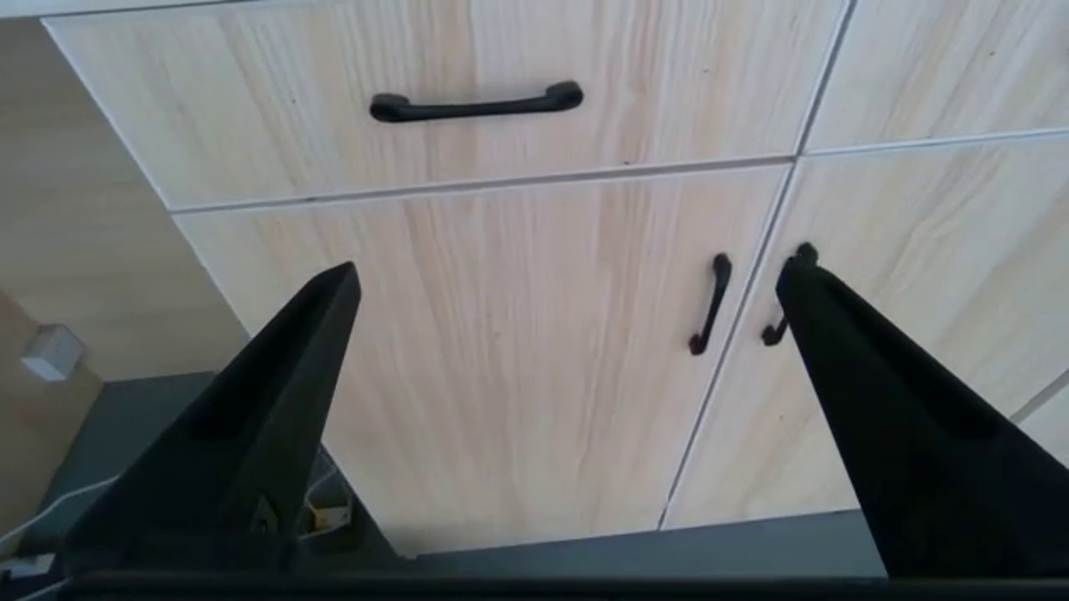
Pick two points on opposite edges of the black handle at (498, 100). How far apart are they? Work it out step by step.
Real size ≈ 13.8 cm
Opposite edges: (369, 110), (581, 95)
Apparent size = √((581 - 369)² + (110 - 95)²) = 213 px
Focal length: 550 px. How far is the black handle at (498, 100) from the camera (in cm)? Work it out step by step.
Depth = focal length × real size / apparent size = 550 × 13.8 / 213 = 35.6 cm
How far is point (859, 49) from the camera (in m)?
0.373
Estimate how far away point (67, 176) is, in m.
0.868
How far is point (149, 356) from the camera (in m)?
1.230
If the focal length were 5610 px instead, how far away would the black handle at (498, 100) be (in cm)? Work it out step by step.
Depth = focal length × real size / apparent size = 5610 × 13.8 / 213 = 363.5 cm
